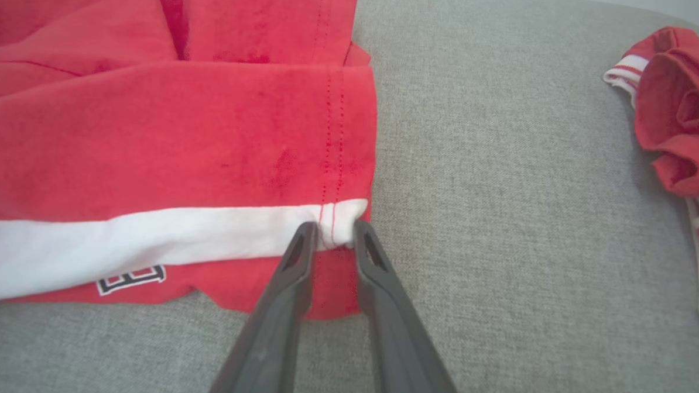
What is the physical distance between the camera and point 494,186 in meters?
0.14

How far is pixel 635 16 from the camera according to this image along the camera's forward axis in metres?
0.24

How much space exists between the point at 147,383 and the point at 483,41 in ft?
0.88

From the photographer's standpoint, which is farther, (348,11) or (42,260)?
(348,11)

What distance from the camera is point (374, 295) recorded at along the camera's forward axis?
72mm

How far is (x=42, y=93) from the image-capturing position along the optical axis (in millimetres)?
103

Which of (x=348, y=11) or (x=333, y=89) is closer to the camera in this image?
(x=333, y=89)

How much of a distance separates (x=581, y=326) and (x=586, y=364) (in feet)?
0.04

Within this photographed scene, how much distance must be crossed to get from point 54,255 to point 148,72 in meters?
0.08

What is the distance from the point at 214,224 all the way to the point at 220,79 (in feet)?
0.18

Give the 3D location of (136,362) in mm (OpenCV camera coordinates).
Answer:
(-81, 62, 100)

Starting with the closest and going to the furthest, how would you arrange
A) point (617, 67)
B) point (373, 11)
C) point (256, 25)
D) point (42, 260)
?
1. point (42, 260)
2. point (256, 25)
3. point (617, 67)
4. point (373, 11)

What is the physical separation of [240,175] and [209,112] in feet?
0.09

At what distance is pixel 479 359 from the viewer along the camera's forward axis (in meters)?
0.10

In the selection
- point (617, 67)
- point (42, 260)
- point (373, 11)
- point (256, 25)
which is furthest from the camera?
point (373, 11)

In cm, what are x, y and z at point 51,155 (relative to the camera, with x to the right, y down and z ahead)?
(-11.1, -1.6, 10.3)

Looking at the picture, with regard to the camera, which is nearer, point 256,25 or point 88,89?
point 88,89

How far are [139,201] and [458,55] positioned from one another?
7.80 inches

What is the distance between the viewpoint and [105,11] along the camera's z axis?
150 millimetres

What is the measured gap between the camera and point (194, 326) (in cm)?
10.6

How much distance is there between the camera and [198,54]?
0.14m

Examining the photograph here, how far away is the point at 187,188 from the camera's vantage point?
0.11 metres

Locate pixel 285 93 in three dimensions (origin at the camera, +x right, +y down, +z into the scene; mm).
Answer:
(-24, -39, 112)
